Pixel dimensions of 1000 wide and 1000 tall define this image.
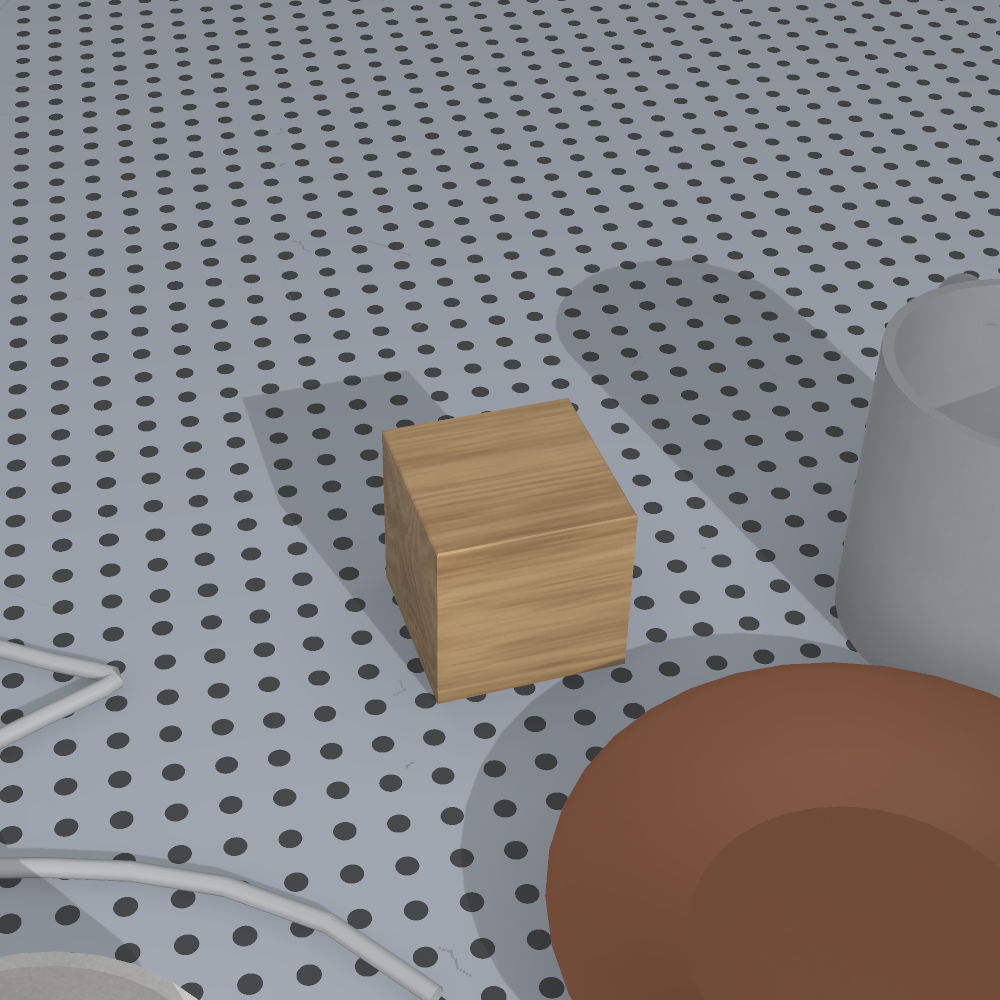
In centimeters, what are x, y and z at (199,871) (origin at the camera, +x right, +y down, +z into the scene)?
(-7.1, 8.8, 42.0)

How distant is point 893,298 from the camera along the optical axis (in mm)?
624

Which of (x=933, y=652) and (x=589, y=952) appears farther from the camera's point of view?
(x=933, y=652)

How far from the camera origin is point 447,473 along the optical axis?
459mm

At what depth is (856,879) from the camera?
0.42 m

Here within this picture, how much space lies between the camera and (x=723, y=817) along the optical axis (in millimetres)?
432

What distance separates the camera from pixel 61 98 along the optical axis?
2.388ft

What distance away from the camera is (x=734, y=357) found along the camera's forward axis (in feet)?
1.95

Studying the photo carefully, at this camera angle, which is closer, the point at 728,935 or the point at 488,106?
the point at 728,935

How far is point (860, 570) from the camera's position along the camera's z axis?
1.559ft

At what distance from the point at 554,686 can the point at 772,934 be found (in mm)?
96

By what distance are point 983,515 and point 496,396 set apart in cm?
19.0

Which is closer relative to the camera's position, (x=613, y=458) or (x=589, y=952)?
(x=589, y=952)

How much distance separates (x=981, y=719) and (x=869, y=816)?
38 mm

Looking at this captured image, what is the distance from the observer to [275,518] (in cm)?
52.5

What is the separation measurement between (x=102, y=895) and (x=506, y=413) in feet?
0.53

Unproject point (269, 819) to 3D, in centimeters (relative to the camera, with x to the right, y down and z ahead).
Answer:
(-5.7, 7.9, 43.7)

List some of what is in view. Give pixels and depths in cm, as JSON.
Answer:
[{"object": "mug", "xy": [930, 493], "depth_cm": 43.8}]
